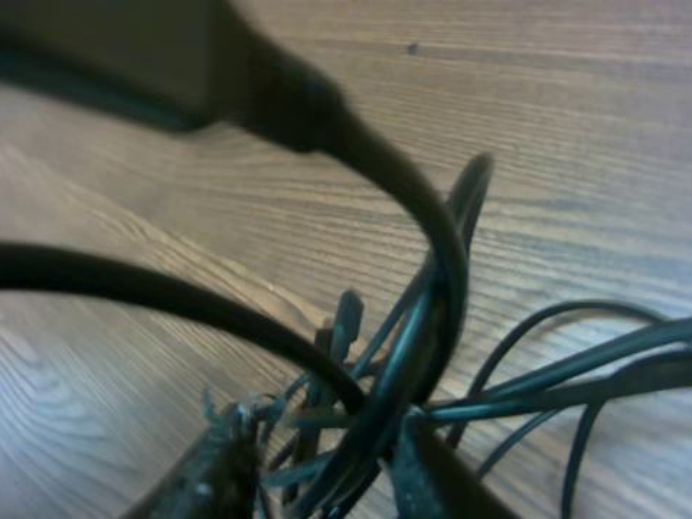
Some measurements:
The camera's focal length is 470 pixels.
Of the two, the spot at (297, 400) and the spot at (134, 431), the one nearest the camera is the spot at (297, 400).
Of the two, the spot at (421, 162) and the spot at (114, 405), the one nearest the camera is the spot at (421, 162).
Seen from the camera, the spot at (359, 95) lies at a depth of 0.364 metres.
The z-distance from the camera to the spot at (118, 436) is 0.354 metres.
The distance between the lens and the spot at (500, 55) is 0.319 metres.
The segment joining the spot at (134, 431) and the spot at (118, 436) has a length of 0.017 metres.
The Euclidean distance from the spot at (421, 162) to the spot at (359, 95) measures 0.087 metres.
